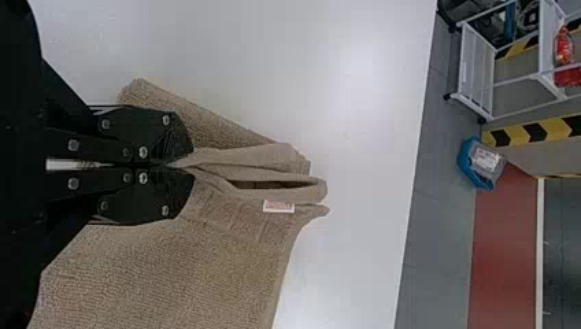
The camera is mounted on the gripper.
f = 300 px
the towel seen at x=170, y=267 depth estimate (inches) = 10
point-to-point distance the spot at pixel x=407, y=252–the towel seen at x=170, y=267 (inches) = 59
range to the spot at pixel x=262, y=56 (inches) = 13
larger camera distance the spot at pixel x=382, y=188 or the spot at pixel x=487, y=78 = spot at pixel x=487, y=78
